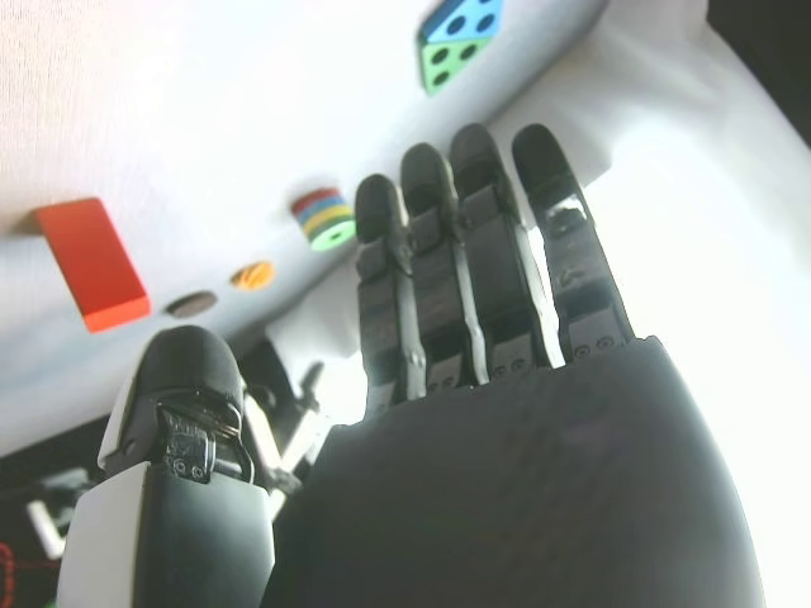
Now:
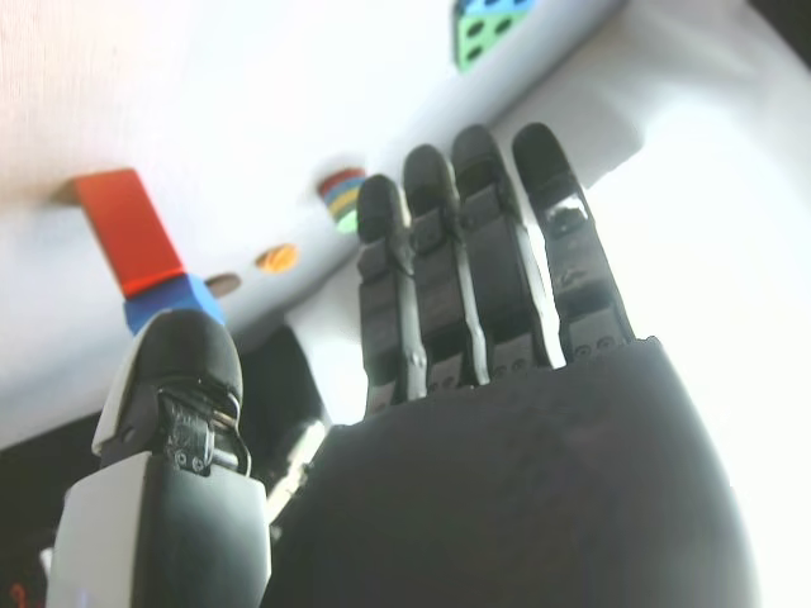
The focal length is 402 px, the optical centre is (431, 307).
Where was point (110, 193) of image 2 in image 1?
[73, 222]
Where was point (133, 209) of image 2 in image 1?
[96, 238]
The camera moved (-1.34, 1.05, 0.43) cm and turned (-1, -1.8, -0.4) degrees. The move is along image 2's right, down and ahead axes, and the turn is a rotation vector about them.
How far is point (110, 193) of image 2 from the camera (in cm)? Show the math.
Match in image 1: (73, 222)
Lens distortion: too large to triangulate
Estimated depth ≈ 20.5 cm
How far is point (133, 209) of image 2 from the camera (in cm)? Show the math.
Match in image 1: (96, 238)
Lens distortion: too large to triangulate
Estimated depth ≈ 20.7 cm
